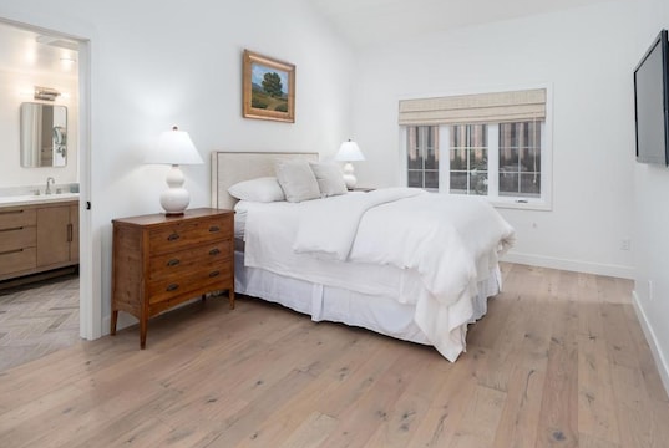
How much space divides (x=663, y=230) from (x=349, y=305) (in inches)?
74.8

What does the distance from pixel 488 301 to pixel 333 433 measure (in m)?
2.21

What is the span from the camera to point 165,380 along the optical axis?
2360 millimetres

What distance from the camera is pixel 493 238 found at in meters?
3.14

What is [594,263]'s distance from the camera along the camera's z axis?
4.55 metres

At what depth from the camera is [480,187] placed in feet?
17.4

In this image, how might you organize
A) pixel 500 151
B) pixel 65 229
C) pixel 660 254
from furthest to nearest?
pixel 500 151 → pixel 65 229 → pixel 660 254

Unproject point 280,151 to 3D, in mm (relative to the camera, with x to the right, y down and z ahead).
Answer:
(-573, -778, 4681)

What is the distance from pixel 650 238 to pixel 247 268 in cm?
289

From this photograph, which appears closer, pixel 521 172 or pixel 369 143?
pixel 521 172

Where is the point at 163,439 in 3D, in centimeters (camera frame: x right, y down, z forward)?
(-72, 91, 185)

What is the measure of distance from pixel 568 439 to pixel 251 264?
245 centimetres

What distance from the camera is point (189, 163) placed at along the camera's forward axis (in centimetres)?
313

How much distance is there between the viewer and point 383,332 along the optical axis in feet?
9.68

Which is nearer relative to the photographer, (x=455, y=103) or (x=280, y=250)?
(x=280, y=250)

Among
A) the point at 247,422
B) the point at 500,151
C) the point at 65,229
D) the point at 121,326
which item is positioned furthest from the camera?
the point at 500,151

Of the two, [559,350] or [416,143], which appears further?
[416,143]

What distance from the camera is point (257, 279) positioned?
3632mm

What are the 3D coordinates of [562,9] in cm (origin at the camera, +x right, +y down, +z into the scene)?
(232, -219, 450)

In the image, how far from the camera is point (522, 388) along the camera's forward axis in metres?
2.29

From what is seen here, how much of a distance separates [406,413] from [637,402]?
1.12 m

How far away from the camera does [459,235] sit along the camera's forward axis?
8.76ft

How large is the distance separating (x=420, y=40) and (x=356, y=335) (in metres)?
3.95
